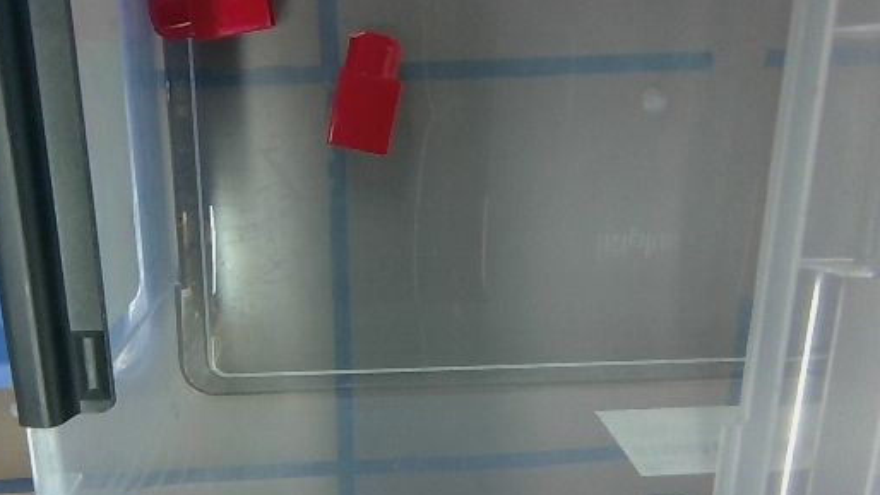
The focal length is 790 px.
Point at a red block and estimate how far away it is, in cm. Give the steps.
Location: (368, 89)
Edges: (356, 150), (379, 34)
Apparent size = √((379 - 356)² + (150 - 34)²) = 118 px
True size ≈ 5.8 cm
Distance from the camera = focal length × true size / apparent size = 790 × 5.8 / 118 = 38.8 cm
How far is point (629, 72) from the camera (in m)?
0.42
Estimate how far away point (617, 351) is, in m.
0.47
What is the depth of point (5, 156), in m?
0.25
